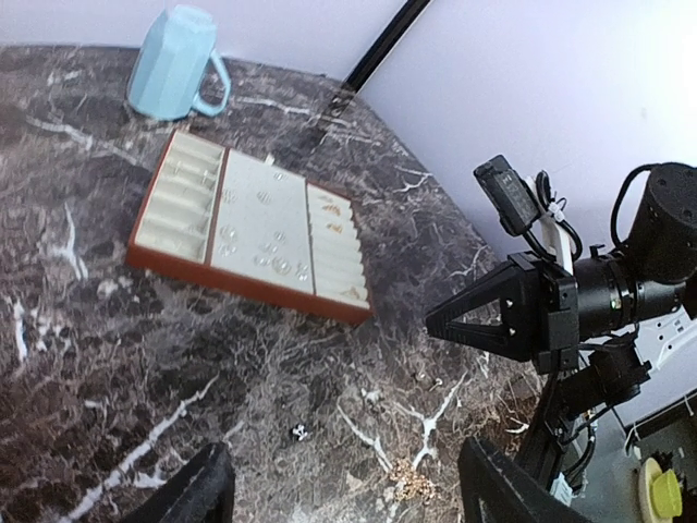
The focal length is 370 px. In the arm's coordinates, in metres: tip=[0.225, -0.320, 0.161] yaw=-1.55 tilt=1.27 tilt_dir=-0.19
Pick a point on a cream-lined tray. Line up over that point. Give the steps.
Cream-lined tray: at (241, 281)
Going straight down, the gripper lands at: (209, 506)
Gap right in the picture ~ -0.010 m (measured parallel to the ground, though from here the point appears right of the landing spot)
Gap up in the picture ~ 0.158 m
Picture right, in the arm's axes = (cos(yaw), sin(yaw)) = (cos(-1.55), sin(-1.55)) = (0.021, -1.000)
Picture up, in the arm's axes = (-sin(yaw), cos(yaw)) = (1.000, 0.021)
Move = gap right * picture right + gap up * picture up = -0.010 * (0.021, -1.000) + 0.158 * (1.000, 0.021) = (0.158, 0.013) m
Target = tip + move = (0.225, -0.320) + (0.158, 0.013) = (0.383, -0.307) m
Distance to move = sqrt(0.158**2 + 0.013**2) = 0.159 m
Lined up already (within 0.02 m)? 0.159 >= 0.02, so no
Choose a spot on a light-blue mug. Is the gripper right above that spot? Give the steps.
Light-blue mug: at (175, 64)
Going straight down, the gripper lands at: (209, 506)
Gap right in the picture ~ -0.152 m
Gap up in the picture ~ 0.335 m
Picture right, in the arm's axes = (cos(yaw), sin(yaw)) = (cos(-1.55), sin(-1.55)) = (0.021, -1.000)
Picture up, in the arm's axes = (-sin(yaw), cos(yaw)) = (1.000, 0.021)
Move = gap right * picture right + gap up * picture up = -0.152 * (0.021, -1.000) + 0.335 * (1.000, 0.021) = (0.332, 0.159) m
Target = tip + move = (0.225, -0.320) + (0.332, 0.159) = (0.557, -0.161) m
Distance to move = sqrt(0.332**2 + 0.159**2) = 0.368 m
Lined up (within 0.02 m)? 0.368 >= 0.02, so no
